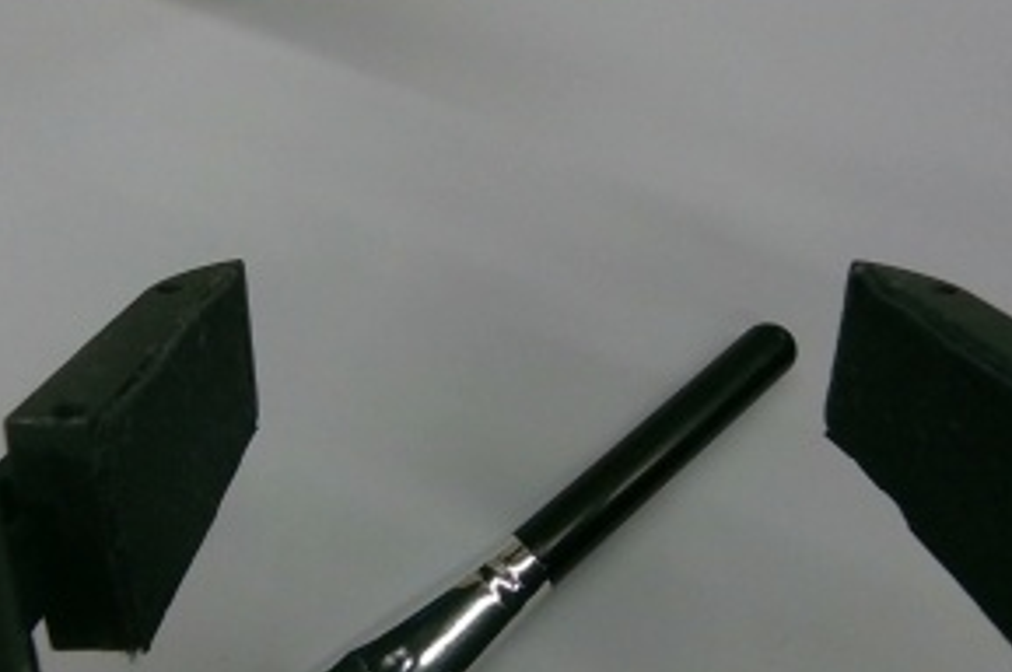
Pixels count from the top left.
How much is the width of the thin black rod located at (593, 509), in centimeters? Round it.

About 1 centimeter.

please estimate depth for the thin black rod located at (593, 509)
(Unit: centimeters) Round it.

About 14 centimeters.

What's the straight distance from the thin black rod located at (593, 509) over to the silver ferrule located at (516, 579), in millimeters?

About 19 millimeters.

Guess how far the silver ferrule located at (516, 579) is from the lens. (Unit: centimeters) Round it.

About 13 centimeters.

